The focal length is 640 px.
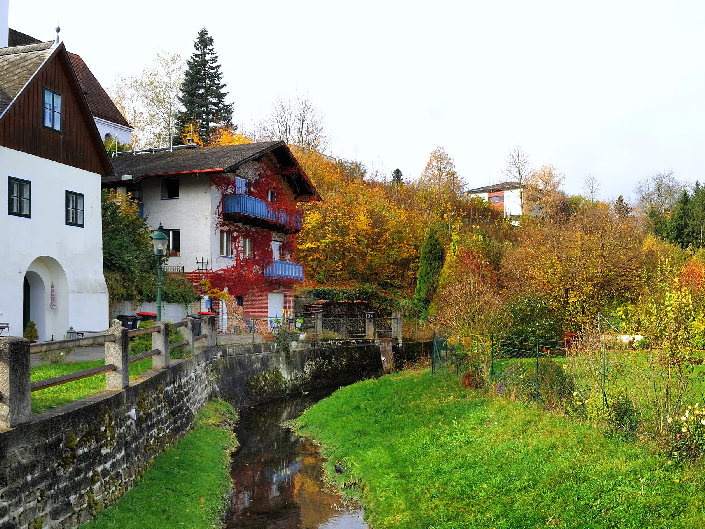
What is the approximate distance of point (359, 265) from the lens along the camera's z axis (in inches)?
1673

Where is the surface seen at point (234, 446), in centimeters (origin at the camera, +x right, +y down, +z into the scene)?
(-289, 446, 1551)

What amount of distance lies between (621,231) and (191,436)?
62.8 ft

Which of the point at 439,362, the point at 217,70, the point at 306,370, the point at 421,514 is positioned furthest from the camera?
the point at 217,70

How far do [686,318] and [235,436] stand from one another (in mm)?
11091

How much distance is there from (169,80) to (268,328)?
3107 centimetres

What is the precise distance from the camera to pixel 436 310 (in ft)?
106

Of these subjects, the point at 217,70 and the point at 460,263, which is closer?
the point at 460,263

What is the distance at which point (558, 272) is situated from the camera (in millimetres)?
22612

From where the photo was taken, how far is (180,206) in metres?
30.1

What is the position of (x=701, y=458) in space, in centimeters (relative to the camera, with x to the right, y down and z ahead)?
(503, 280, 930)

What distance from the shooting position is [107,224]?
88.8 ft

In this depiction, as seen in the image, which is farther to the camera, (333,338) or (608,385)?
(333,338)

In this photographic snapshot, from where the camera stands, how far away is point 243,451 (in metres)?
15.3

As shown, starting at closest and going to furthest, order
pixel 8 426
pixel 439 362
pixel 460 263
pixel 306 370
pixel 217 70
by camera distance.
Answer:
pixel 8 426
pixel 439 362
pixel 306 370
pixel 460 263
pixel 217 70

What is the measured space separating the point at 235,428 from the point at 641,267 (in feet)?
52.1

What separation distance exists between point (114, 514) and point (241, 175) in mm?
24235

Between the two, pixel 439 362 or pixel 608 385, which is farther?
pixel 439 362

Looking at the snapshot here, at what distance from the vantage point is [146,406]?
1138 centimetres

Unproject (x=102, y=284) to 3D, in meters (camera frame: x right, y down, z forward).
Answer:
(-8.79, 0.70, 22.13)

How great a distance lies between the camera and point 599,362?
1249cm

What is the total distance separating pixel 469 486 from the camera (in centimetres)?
1054

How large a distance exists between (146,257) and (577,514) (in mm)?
22699
